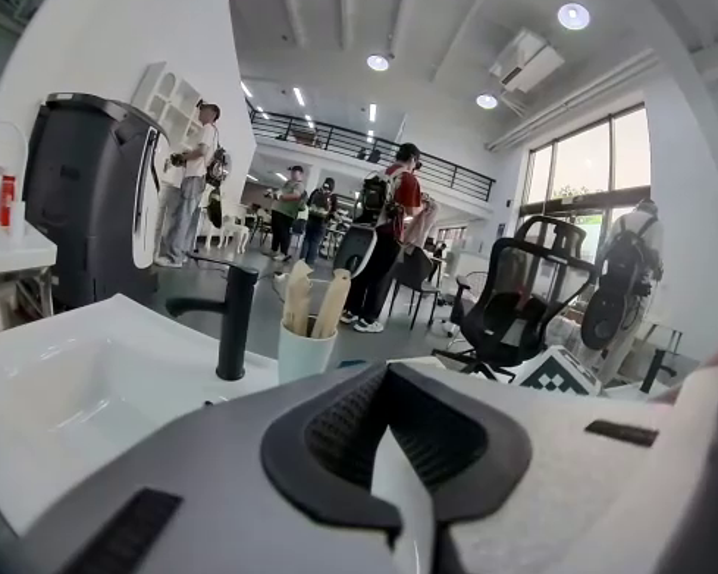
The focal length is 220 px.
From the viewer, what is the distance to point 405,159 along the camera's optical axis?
1567mm

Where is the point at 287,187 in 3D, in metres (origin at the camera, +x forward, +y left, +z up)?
(3.442, 1.248, 1.646)

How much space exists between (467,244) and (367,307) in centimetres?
595.6

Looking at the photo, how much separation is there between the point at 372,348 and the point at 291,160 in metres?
6.078

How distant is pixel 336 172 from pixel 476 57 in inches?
191.53

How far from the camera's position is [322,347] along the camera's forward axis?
0.298 meters

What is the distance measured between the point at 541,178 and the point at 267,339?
6.761 metres

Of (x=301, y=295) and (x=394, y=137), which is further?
(x=394, y=137)

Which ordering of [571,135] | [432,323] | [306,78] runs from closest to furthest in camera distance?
[432,323] < [571,135] < [306,78]

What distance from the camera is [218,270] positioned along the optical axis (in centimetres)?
225.8

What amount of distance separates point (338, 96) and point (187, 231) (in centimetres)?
626.7

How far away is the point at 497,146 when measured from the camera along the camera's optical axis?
203.76 inches

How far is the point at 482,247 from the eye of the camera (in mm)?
6016

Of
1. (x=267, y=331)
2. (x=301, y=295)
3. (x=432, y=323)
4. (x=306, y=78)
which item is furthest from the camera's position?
(x=306, y=78)

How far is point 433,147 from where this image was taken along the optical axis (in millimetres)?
5564

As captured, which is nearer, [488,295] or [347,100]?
[488,295]

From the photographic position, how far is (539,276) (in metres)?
0.821

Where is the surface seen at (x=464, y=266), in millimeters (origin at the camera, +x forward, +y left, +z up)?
(2127, -1096, 197)

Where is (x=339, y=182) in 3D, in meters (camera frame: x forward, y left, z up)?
(6.007, 0.611, 3.020)

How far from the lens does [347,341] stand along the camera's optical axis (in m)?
1.594

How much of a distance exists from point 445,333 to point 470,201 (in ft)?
17.250

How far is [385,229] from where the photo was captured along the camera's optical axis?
1.604 metres

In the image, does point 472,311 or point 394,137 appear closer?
point 472,311
